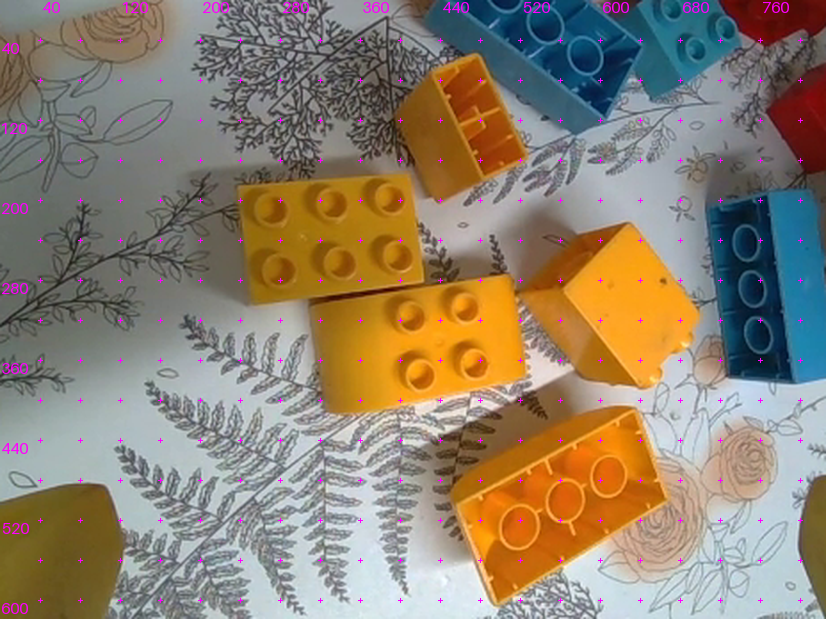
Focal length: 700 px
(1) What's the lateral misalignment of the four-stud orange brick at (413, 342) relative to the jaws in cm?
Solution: left by 1.2 centimetres
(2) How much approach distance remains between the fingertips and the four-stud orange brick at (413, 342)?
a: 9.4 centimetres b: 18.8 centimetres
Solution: a
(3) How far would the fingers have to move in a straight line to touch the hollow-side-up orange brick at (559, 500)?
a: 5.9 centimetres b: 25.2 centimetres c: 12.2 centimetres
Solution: c
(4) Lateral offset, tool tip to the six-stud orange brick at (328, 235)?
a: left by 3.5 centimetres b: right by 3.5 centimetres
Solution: a
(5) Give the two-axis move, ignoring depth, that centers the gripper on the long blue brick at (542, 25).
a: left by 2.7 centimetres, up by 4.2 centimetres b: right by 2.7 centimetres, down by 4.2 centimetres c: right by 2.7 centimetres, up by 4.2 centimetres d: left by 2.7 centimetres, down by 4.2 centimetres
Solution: c
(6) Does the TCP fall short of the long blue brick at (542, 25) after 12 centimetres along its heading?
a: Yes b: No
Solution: a
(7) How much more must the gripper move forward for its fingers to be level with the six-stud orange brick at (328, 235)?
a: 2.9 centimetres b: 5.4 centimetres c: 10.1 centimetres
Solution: c
